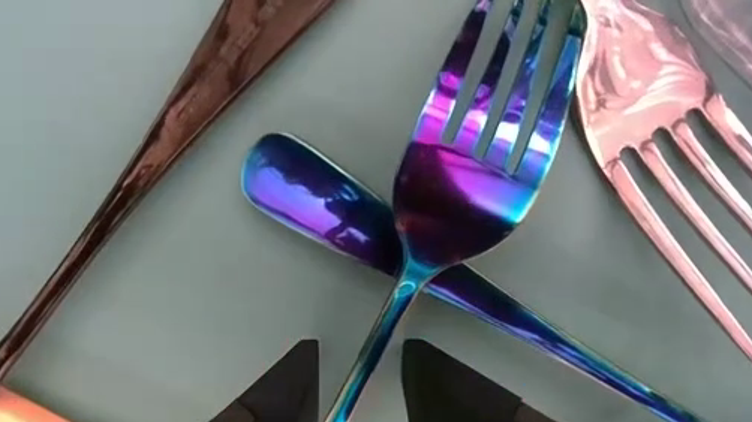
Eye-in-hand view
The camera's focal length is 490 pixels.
Does the pale silver fork at (646, 93) lie within pixel columns width / 2 to width?
=> yes
If the robot grabbed the iridescent fork at (453, 204) when it meant to grab the pale silver fork at (646, 93), did it err to the right or left?
=> left
Suppose a calibration error shifted a marker from the iridescent fork at (453, 204) to the dark spoon at (116, 210). In which direction is the shift, left or right?
=> left
Compared with the spot now at the image centre, does the dark spoon at (116, 210) slip out of the picture earlier or later when the camera turns right?
=> earlier
